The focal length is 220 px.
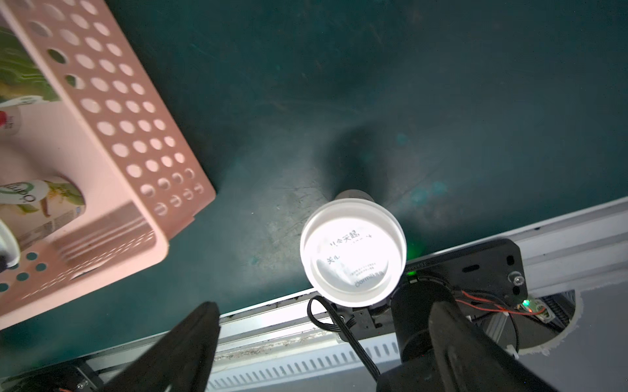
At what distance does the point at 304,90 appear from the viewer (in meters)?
0.19

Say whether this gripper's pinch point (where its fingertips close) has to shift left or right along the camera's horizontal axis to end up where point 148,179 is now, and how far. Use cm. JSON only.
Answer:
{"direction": "left", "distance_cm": 12.0}

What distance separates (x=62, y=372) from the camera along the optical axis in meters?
0.34

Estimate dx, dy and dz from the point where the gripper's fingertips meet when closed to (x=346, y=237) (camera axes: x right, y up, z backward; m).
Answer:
(0.016, 0.023, -0.043)

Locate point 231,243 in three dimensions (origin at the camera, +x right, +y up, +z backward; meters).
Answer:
(-0.099, -0.054, -0.244)

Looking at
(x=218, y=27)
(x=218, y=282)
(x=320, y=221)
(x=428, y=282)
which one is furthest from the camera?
(x=218, y=282)

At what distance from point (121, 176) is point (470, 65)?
0.26 meters

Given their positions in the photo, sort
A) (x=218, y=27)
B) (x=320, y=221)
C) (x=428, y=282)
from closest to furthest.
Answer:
1. (x=320, y=221)
2. (x=218, y=27)
3. (x=428, y=282)

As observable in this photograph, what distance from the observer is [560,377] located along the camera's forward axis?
0.800ft

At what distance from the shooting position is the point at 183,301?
279 mm

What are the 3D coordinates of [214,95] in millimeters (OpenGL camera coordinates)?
(-96, 81, -198)

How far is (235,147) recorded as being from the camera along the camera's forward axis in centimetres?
21.0

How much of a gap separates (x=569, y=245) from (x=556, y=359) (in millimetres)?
132

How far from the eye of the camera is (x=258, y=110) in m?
0.20

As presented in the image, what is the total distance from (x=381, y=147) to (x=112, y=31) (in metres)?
0.23

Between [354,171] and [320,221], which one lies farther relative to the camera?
[354,171]

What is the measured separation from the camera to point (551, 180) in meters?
0.19

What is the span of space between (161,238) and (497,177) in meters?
0.27

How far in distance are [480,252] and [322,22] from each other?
0.766 ft

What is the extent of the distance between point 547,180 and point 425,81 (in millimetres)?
133

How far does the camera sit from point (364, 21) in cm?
16.9

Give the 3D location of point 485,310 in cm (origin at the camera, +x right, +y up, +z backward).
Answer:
(16.7, -11.2, -22.3)

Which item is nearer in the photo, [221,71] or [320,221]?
[320,221]

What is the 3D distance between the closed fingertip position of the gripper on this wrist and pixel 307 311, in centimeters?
17.9

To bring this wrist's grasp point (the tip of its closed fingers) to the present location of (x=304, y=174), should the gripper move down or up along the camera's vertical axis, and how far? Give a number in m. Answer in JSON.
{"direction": "up", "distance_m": 0.065}

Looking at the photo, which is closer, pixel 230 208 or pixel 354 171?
pixel 354 171

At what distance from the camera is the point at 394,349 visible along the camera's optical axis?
181 millimetres
